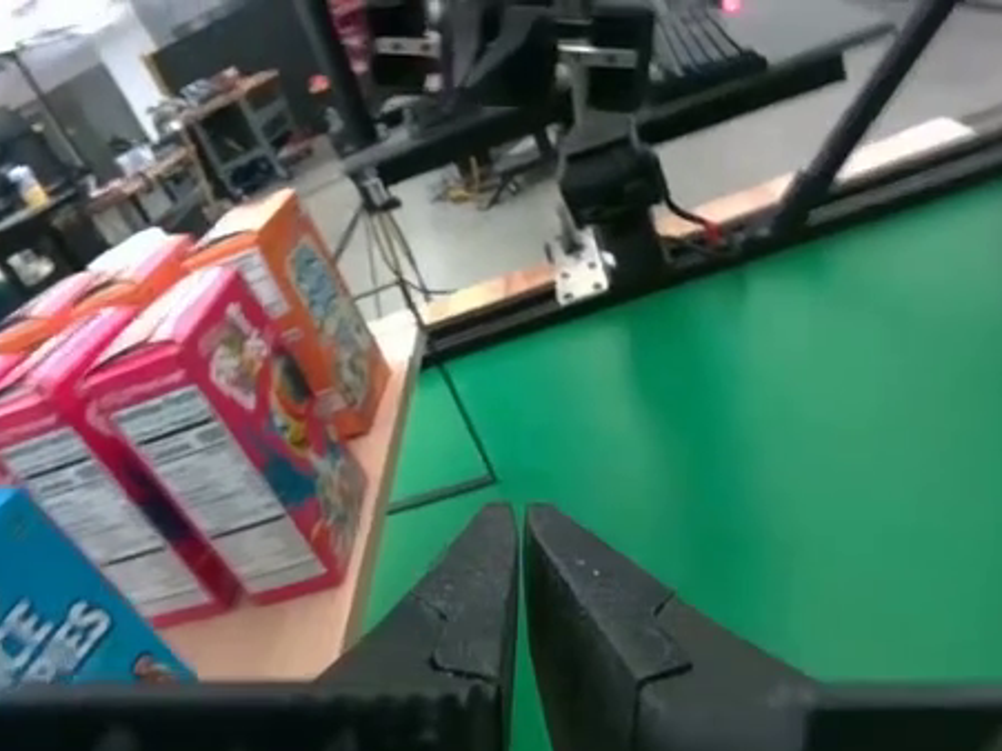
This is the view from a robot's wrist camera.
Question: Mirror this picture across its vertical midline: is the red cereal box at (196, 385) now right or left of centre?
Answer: Right

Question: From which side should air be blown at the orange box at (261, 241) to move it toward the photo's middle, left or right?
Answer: Left

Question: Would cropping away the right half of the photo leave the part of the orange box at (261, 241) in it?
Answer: Yes

